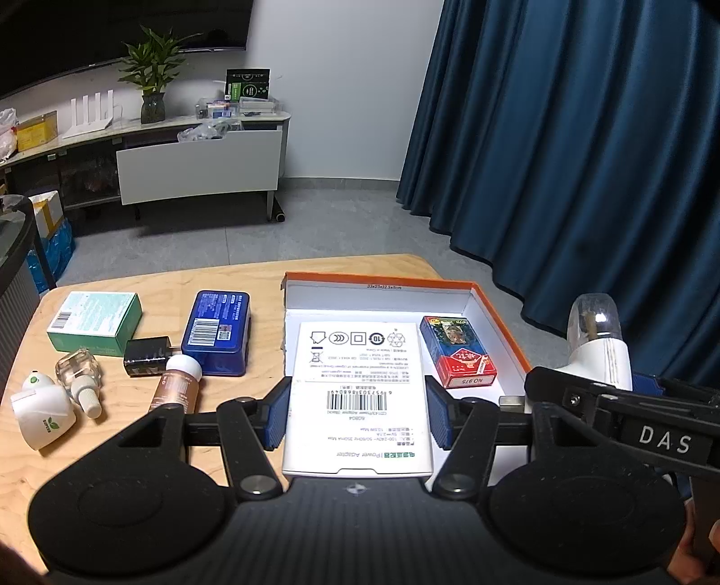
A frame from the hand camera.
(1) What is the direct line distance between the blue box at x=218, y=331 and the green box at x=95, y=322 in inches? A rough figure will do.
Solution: 5 inches
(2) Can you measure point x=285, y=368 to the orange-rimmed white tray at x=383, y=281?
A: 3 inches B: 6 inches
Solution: B
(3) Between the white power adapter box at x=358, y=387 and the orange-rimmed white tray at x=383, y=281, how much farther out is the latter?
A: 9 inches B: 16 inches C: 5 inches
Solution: A
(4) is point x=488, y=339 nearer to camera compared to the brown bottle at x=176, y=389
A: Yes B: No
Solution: B
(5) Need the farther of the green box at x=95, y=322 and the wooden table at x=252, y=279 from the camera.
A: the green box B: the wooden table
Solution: B
